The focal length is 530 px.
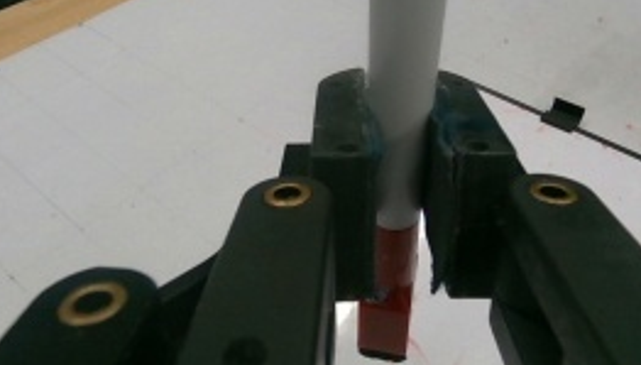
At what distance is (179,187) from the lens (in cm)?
24.8

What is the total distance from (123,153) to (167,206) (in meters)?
0.045

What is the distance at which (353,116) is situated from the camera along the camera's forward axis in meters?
0.092

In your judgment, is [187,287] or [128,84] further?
[128,84]

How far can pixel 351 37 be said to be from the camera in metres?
0.323

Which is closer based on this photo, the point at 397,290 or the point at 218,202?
the point at 397,290

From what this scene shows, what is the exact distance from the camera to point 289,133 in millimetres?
268

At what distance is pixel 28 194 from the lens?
251 millimetres

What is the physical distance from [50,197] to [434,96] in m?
0.212

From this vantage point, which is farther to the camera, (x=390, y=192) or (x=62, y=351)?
(x=390, y=192)

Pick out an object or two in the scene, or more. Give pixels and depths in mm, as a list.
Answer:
- marker (412,40): 85 mm

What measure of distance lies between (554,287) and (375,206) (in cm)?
3.0

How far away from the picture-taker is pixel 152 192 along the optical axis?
248 mm

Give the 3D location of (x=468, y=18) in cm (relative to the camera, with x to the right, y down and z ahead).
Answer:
(9.5, -10.6, 33.0)

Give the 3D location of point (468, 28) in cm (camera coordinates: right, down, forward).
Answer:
(9.3, -9.7, 32.3)

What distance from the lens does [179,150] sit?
0.868 feet

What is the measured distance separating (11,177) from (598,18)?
0.344 meters

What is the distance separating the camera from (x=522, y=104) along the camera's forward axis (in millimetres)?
266
